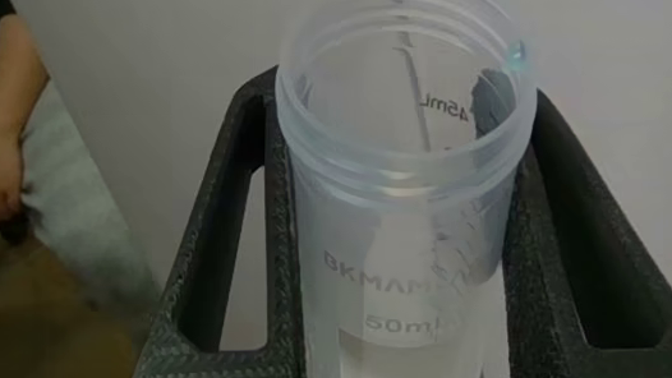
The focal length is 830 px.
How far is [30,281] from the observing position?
6.738 ft

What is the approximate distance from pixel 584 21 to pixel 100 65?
17.42 inches

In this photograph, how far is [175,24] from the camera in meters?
0.52

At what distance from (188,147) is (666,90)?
39.6 centimetres

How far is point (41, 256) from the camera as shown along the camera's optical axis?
212.0 cm

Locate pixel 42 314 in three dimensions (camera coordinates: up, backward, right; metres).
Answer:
(-0.289, -1.935, -0.682)

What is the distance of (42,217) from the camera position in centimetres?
118.4

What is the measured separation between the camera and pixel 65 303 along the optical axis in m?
1.95

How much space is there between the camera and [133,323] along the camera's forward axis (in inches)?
48.28

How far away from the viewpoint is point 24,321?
6.348 feet

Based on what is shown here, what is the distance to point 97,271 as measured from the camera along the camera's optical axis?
1161 mm

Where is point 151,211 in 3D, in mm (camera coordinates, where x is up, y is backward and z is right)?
(-20, -782, -174)

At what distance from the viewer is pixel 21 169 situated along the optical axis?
1.21m

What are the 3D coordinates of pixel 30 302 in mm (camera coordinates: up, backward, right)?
(-268, -1990, -733)
